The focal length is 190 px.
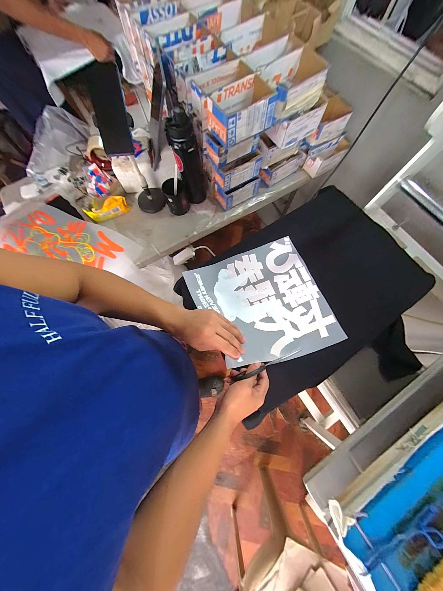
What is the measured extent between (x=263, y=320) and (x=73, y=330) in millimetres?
383

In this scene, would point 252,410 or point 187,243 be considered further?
point 187,243

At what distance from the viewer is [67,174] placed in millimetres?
795

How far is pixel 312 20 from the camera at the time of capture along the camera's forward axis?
0.55 meters

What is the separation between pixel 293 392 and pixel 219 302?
0.27 meters

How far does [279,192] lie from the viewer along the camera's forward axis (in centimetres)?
78.6

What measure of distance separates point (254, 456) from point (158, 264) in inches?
52.31

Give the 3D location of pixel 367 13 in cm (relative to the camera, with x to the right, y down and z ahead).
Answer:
(47.2, -90.9, 60.4)

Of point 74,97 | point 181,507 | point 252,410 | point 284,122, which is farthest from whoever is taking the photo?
point 74,97

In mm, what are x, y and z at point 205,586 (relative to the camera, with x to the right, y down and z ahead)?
(-85, 1590, 1024)

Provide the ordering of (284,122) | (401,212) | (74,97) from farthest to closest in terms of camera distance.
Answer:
(74,97) > (401,212) > (284,122)

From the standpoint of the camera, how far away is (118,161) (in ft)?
2.18

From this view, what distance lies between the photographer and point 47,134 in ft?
3.01

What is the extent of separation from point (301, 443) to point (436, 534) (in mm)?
1145

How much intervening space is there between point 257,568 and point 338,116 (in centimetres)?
168.9

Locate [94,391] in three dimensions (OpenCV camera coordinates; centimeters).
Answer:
(-13.7, 10.4, 20.2)

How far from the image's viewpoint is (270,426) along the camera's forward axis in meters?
1.20

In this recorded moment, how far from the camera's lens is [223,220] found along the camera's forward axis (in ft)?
2.42

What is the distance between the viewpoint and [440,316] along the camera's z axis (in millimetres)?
895

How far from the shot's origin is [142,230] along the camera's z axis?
2.389 ft

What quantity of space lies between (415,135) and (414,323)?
839mm

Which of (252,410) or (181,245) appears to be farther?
(181,245)

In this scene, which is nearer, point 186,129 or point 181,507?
point 181,507
